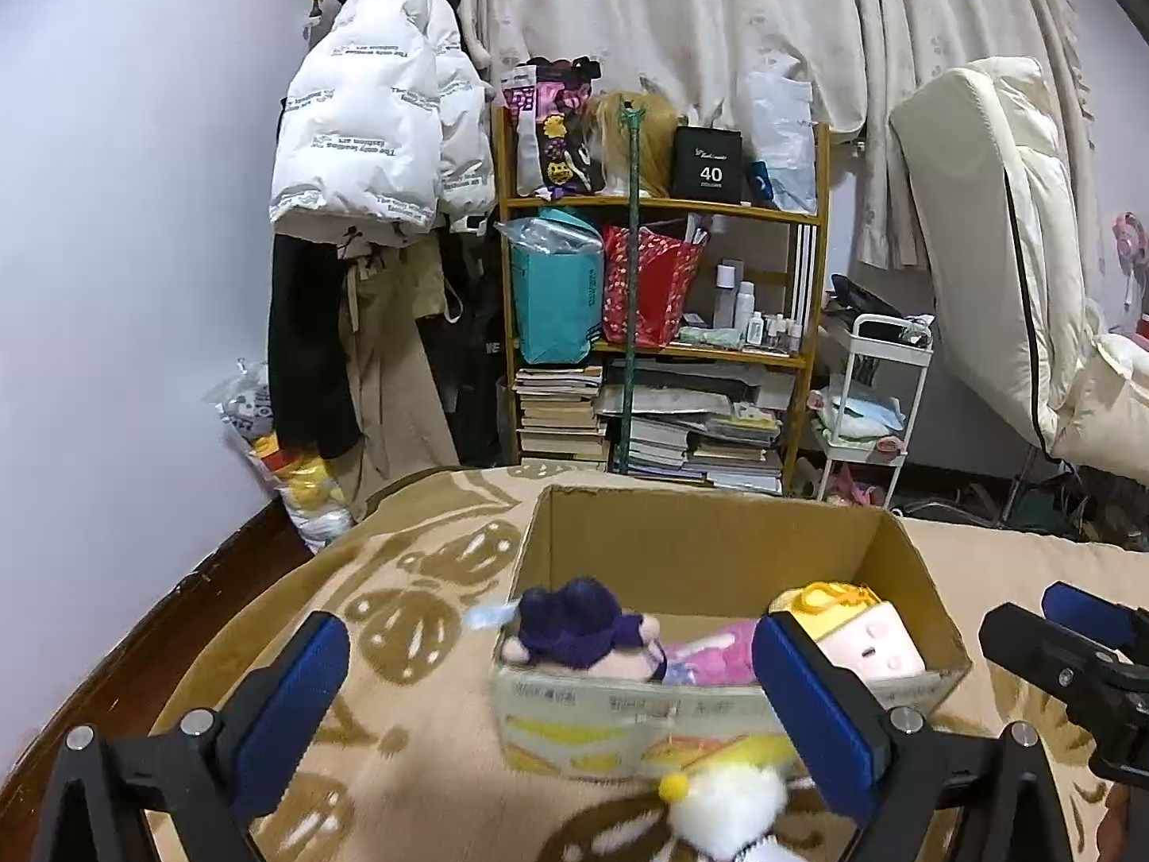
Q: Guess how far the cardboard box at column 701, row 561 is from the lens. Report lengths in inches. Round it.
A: 13 inches
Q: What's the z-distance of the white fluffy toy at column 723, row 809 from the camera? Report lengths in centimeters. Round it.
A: 19 centimeters
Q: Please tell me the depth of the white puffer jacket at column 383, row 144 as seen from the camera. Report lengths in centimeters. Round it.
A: 60 centimeters
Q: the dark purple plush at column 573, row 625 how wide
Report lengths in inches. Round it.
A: 2 inches
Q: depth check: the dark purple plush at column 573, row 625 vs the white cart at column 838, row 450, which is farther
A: the white cart
